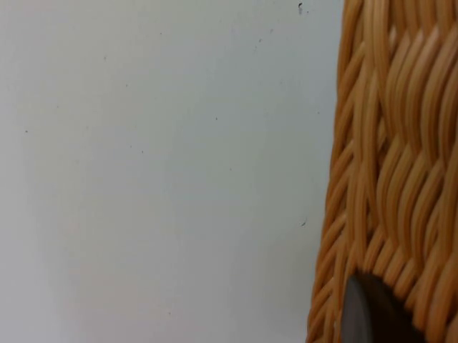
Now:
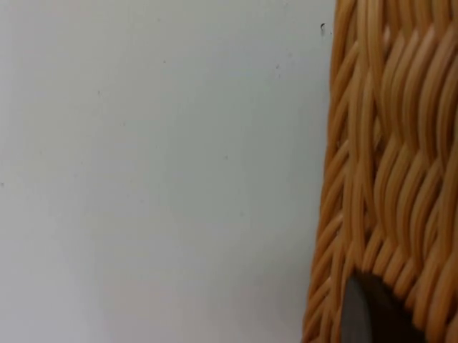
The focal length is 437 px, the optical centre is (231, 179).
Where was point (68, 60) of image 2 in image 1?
[86, 37]
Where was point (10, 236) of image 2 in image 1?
[37, 187]
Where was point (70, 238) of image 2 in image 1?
[87, 191]
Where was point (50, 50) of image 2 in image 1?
[71, 28]
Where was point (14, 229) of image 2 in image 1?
[40, 180]
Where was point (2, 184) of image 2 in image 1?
[31, 141]
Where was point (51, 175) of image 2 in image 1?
[72, 135]
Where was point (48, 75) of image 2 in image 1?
[69, 49]
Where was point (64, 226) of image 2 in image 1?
[82, 180]
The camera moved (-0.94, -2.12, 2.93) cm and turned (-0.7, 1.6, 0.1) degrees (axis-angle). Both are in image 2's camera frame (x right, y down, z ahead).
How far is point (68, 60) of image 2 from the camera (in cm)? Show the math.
In image 1: (86, 37)
Lens distortion: small
Corrected for the turn = (86, 37) rotated by (0.7, -1.6, -0.1) degrees = (71, 30)
Shift in y = 30 − 60 = -30 px
Pixels from centre = 30 − 179 = -149 px
Depth = (focal length × move down − pixels from centre × move ahead) / shift = (437 × (-2.12) − (-149) × 2.93) / (-30) = (-926.44 − (-436.57)) / (-30) = -489.87 / (-30) = 16.3 cm
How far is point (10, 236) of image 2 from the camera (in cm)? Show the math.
In image 1: (37, 187)
Lens distortion: small
Corrected for the turn = (37, 187) rotated by (0.7, -1.6, -0.1) degrees = (22, 182)
Shift in y = 182 − 236 = -54 px
Pixels from centre = 182 − 179 = 3 px
Depth = (focal length × move down − pixels from centre × move ahead) / shift = (437 × (-2.12) − 3 × 2.93) / (-54) = (-926.44 − 8.79) / (-54) = -935.23 / (-54) = 17.3 cm
